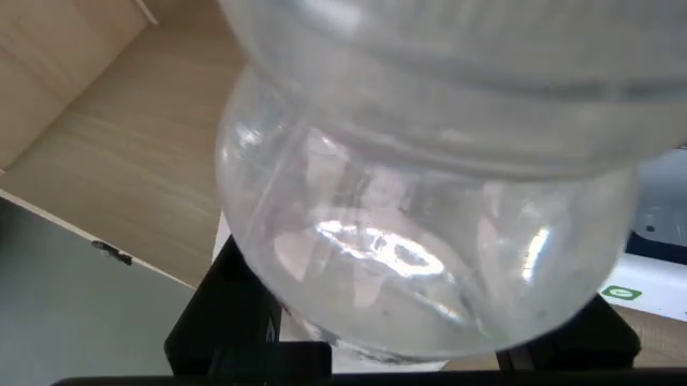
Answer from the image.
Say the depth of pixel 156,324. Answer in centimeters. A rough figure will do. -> 110
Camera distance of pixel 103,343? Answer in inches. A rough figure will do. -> 43
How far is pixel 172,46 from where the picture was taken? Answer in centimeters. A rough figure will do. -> 57
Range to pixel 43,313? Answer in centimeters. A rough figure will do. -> 121
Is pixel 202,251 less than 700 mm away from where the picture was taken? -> yes
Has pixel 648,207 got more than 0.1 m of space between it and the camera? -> yes
